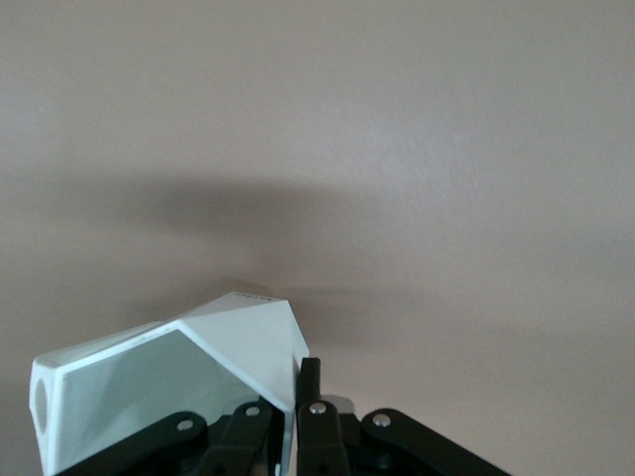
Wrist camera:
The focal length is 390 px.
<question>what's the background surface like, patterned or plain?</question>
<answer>plain, with soft blurry shadows</answer>
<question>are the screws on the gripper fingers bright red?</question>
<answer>no, they're silvery metal</answer>
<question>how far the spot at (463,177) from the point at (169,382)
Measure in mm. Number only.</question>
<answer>196</answer>
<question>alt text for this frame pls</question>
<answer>A black robot gripper at a pale, angular, faceted object in front of a plain greyish-beige surface.</answer>
